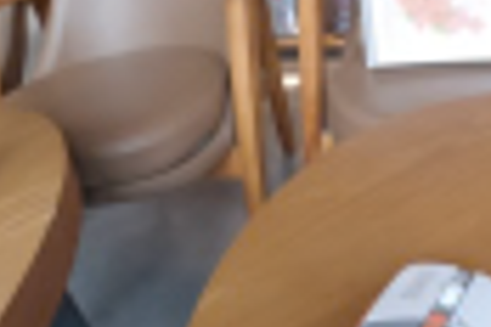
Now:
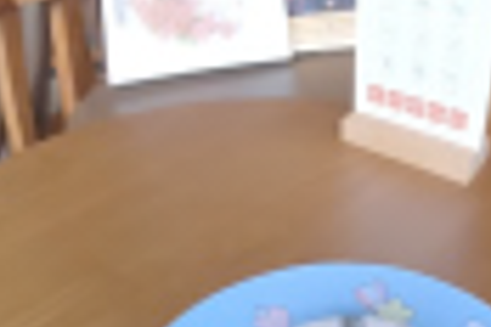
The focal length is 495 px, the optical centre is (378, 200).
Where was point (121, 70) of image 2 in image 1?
[381, 53]
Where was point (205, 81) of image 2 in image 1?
[470, 71]
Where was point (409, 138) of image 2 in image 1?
out of view
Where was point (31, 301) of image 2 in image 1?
out of view
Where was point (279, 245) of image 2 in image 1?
out of view
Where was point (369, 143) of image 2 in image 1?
out of view
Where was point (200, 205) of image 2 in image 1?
out of view
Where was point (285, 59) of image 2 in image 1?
out of view
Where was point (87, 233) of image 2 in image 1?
out of view
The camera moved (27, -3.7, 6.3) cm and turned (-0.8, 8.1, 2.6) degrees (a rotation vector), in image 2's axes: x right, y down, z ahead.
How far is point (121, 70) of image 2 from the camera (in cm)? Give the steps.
Same point in image 1: (381, 53)
Lens distortion: too large to triangulate
Estimated depth: about 63.5 cm
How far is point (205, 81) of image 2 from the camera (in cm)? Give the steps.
Same point in image 1: (470, 71)
Lens distortion: too large to triangulate
Estimated depth: about 65.8 cm
